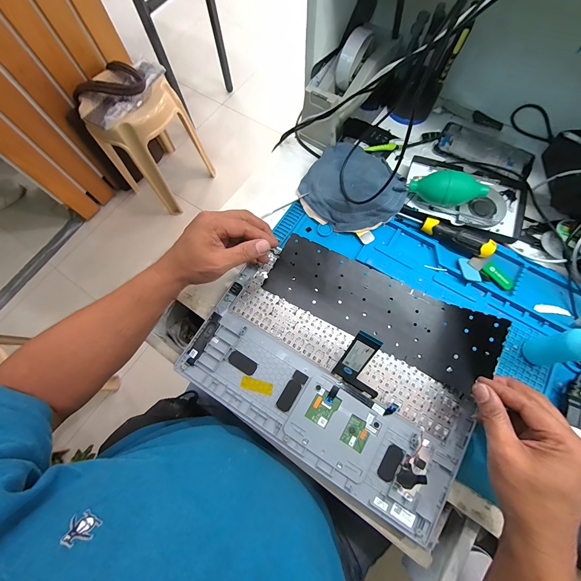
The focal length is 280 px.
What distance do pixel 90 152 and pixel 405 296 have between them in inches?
57.80

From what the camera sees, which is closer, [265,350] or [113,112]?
[265,350]

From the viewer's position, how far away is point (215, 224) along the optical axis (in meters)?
0.340

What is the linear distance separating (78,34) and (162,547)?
1.435 m

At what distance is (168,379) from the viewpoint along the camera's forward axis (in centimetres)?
120.1

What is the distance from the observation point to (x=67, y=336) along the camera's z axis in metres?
0.326

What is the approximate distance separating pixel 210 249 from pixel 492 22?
21.85 inches

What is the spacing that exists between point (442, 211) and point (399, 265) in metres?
0.116

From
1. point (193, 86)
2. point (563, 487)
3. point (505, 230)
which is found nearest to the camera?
point (563, 487)

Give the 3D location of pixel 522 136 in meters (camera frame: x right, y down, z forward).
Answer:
(0.416, -0.277, 0.498)

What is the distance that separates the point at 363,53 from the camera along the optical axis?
43.6cm

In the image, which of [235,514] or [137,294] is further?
[137,294]

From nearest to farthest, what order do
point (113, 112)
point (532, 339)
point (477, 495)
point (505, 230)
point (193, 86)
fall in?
point (477, 495) → point (532, 339) → point (505, 230) → point (113, 112) → point (193, 86)

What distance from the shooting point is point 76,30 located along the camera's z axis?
93.1 cm

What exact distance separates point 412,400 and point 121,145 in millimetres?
1222

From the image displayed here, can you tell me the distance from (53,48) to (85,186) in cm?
57.3

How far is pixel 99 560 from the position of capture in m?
0.176

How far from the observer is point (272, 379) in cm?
37.0

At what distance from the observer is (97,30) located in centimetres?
100.6

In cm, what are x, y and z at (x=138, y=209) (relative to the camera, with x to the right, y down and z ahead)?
(-77.6, -41.3, 142.0)

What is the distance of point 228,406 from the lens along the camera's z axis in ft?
1.199

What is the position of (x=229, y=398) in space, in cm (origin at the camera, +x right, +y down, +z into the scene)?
(-8.1, 14.3, 36.7)
